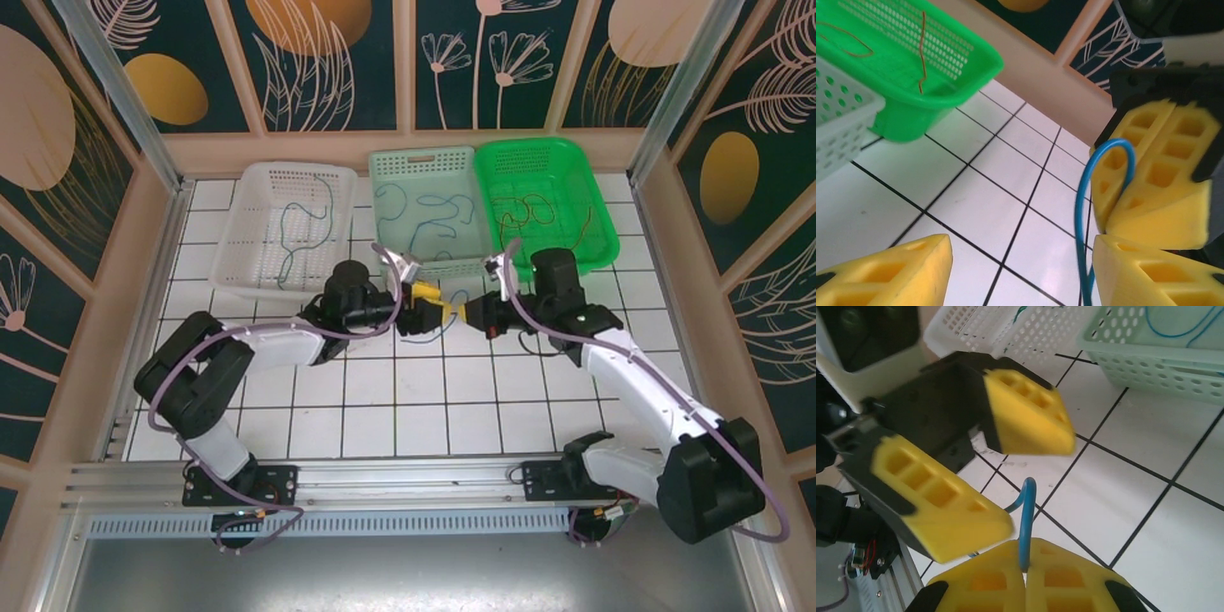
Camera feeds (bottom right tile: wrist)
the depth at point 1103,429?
~29.5 centimetres.
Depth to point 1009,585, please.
~6.3 centimetres.
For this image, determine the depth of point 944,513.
~9.1 centimetres.
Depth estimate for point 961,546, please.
~9.8 centimetres.
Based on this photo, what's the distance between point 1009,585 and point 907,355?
~12.6 centimetres.
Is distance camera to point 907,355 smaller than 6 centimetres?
No.
